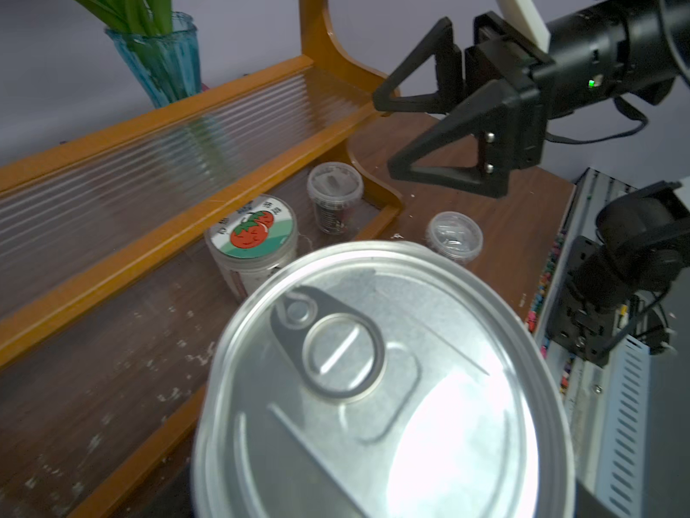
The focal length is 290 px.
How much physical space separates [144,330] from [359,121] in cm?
30.6

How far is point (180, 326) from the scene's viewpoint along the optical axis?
33.0cm

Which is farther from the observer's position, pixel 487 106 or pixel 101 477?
pixel 101 477

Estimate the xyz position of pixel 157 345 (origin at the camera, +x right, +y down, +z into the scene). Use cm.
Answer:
(-19.2, 8.4, 31.7)

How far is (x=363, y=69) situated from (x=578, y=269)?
36.9 cm

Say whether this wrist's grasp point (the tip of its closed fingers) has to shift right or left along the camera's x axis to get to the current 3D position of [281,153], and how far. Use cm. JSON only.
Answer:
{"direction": "left", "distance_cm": 6.4}

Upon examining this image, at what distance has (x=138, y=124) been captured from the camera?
0.886 ft

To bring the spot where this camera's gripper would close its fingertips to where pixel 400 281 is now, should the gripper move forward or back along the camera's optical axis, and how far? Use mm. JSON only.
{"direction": "back", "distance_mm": 24}

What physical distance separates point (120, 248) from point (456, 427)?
0.746ft

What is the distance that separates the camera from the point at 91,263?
19.7 centimetres

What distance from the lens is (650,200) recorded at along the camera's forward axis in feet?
0.921

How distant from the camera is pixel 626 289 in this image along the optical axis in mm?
321

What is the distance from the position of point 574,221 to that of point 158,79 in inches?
24.33

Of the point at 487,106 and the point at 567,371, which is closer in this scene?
the point at 487,106

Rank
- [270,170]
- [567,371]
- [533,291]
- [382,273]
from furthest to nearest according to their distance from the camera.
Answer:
[533,291]
[567,371]
[270,170]
[382,273]

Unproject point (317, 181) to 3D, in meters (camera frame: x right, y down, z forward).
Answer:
(-0.032, -0.090, 0.364)

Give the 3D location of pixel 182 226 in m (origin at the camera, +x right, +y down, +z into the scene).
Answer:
(-0.110, -0.021, 0.206)

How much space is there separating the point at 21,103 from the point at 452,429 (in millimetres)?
673

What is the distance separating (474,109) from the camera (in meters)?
0.159

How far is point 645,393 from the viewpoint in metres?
0.307

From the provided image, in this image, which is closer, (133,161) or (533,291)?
(133,161)

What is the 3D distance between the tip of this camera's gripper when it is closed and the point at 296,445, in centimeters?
4.4

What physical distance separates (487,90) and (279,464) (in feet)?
0.611

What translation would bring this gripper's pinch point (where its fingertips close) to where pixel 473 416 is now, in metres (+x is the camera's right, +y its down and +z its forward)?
(0.020, -0.018, -0.036)

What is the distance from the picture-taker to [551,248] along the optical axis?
16.82 inches

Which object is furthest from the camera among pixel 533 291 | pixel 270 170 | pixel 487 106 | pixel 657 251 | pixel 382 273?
pixel 533 291

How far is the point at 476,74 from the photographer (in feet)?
0.645
